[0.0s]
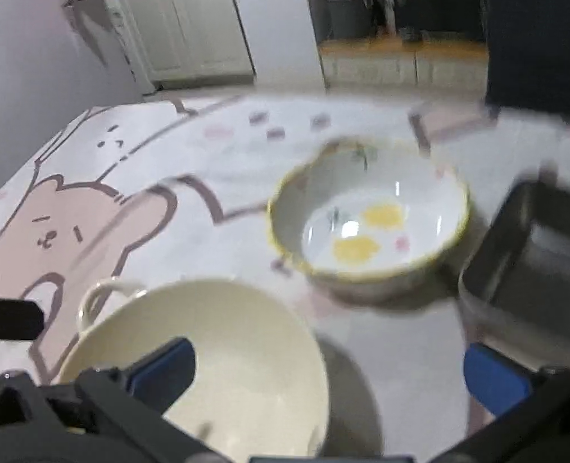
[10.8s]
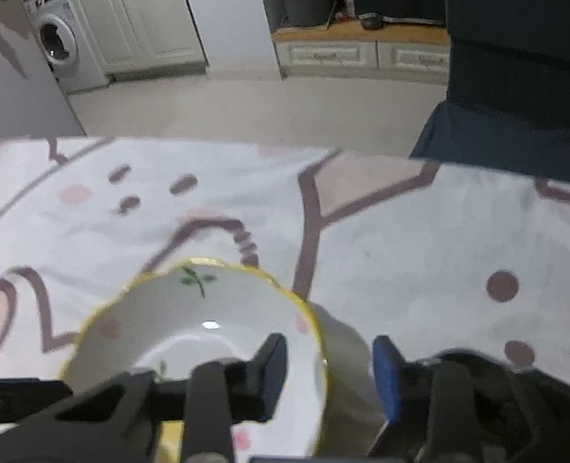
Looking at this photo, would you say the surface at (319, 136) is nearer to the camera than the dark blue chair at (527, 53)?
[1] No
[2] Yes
1
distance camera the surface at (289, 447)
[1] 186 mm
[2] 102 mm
1
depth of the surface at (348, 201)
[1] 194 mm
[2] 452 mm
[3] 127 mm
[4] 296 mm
4
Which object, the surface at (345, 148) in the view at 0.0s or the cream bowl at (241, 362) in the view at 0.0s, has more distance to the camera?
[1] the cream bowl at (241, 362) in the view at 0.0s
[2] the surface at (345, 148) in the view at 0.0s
2
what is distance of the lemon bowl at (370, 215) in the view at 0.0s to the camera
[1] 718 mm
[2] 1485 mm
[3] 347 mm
3
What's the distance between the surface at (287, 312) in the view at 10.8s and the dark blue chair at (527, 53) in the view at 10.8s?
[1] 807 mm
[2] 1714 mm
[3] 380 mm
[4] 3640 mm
1
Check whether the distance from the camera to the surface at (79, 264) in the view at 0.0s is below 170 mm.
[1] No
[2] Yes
1
